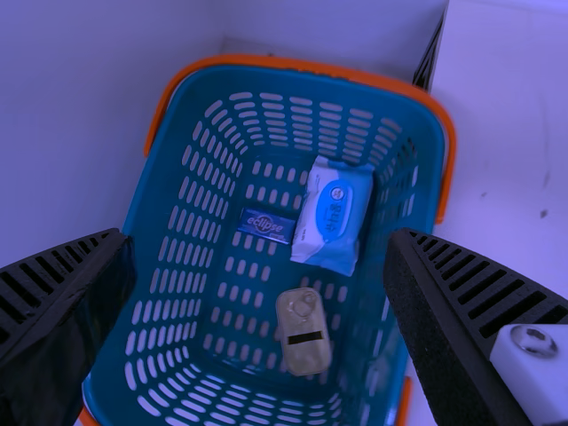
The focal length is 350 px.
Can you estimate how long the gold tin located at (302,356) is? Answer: 10.2 centimetres
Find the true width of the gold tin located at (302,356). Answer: 5.6 centimetres
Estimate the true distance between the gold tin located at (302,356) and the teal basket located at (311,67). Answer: 32.4 centimetres
